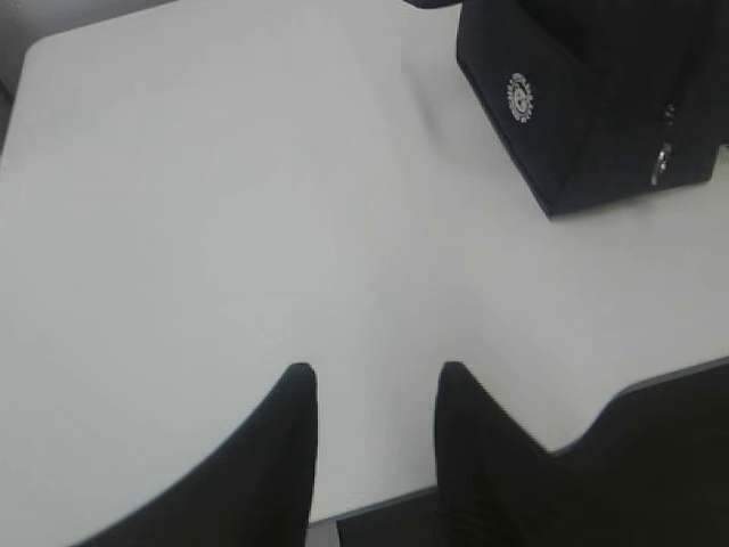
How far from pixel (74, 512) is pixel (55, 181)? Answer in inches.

12.0 inches

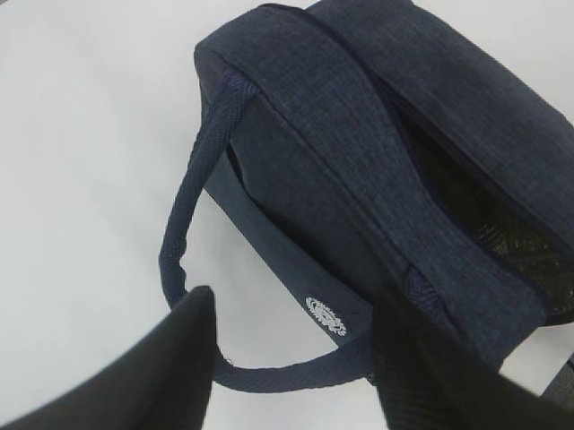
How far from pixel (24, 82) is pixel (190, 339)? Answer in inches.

14.3 inches

